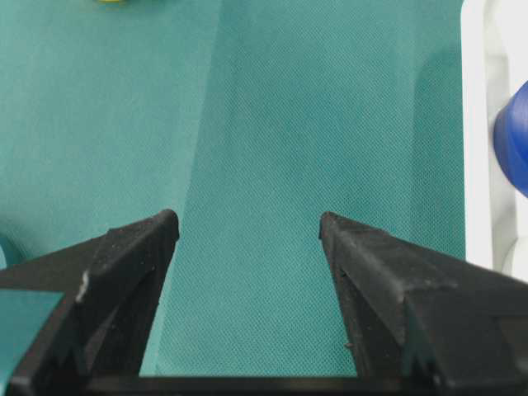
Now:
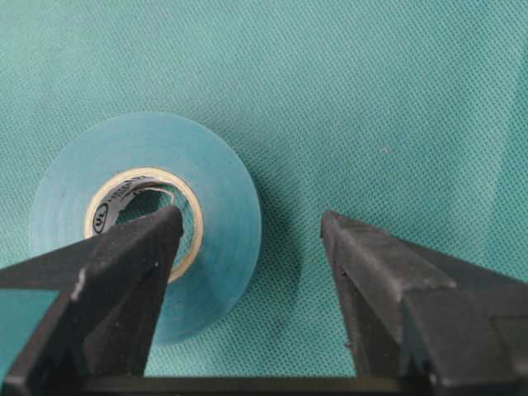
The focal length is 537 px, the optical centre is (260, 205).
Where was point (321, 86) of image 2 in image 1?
[65, 187]
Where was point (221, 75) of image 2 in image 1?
out of view
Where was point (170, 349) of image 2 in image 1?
out of view
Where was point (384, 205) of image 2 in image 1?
hidden
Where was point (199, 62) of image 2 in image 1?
out of view
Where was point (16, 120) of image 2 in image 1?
out of view
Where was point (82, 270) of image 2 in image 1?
on the gripper
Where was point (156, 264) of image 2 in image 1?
on the gripper
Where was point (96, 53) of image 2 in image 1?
out of view
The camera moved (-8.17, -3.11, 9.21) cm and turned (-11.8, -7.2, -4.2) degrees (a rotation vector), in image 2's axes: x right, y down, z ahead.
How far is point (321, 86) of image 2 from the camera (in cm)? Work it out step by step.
In image 1: (65, 187)
Lens distortion: small
With the camera's turn undone = (65, 187) rotated by (11.8, 7.2, 4.2) degrees = (140, 65)
Shift in x = 140 − 321 = -181 px
Pixels from centre = 140 − 260 = -120 px
Depth = (focal length × move right − pixels from centre × move ahead) ÷ shift = (537 × (-8.17) − (-120) × 9.21) ÷ (-181) = (-4387.29 − (-1105.2)) ÷ (-181) = -3282.09 ÷ (-181) = 18.1 cm
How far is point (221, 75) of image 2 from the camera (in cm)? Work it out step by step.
In image 1: out of view, so can't triangulate
Depth ≈ 18.4 cm
